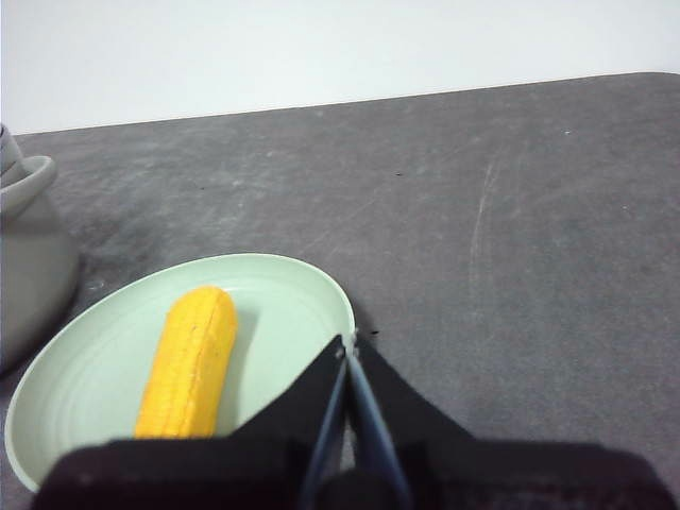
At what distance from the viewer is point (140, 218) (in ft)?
1.644

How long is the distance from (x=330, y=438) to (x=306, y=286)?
0.795ft

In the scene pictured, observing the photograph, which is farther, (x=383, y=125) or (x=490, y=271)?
(x=383, y=125)

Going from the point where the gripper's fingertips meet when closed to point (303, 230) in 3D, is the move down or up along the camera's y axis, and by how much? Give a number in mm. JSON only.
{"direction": "up", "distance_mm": 48}

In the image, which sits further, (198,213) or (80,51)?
(80,51)

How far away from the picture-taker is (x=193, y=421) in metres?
0.231

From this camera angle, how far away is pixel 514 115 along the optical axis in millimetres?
603

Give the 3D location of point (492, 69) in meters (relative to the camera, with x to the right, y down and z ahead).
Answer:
(0.211, -0.270, 0.705)

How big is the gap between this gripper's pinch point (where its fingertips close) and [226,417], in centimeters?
16.2

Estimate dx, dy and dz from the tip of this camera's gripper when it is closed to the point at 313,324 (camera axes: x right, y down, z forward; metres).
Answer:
(-0.023, 0.021, 0.182)

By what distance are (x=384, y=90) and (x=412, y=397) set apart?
27.86 inches

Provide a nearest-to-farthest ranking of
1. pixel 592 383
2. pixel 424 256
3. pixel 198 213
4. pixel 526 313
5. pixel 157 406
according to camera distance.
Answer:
pixel 157 406 < pixel 592 383 < pixel 526 313 < pixel 424 256 < pixel 198 213

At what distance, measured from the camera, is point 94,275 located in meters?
0.417

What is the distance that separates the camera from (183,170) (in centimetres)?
60.1

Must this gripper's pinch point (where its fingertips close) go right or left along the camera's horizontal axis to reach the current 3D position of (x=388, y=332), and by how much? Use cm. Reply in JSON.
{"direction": "right", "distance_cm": 2.6}

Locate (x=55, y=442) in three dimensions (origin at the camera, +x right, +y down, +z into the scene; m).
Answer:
(-0.159, 0.103, 0.261)

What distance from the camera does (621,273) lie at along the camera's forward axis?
32.6 cm

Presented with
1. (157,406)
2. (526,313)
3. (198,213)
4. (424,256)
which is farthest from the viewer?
(198,213)

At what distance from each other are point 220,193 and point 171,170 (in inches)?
4.63

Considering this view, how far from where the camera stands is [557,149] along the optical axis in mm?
502

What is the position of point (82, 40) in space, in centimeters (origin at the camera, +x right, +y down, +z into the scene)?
(-41.8, -33.5, 75.4)

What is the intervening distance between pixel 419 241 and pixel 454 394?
0.157 m

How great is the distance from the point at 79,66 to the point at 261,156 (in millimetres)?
412

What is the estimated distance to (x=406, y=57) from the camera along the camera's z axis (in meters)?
0.712

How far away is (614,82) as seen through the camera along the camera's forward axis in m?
0.655

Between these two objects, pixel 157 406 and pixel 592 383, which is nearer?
pixel 157 406

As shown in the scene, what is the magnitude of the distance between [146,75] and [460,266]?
655mm
